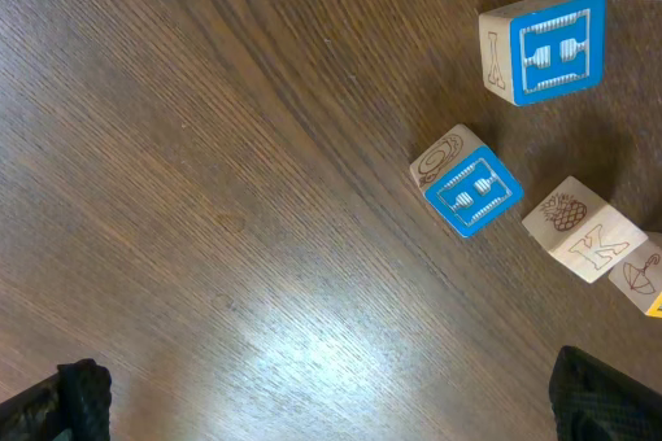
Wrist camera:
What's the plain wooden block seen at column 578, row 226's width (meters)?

It's about 0.040 meters across.

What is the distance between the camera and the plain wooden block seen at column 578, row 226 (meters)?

Estimated at 0.175 meters.

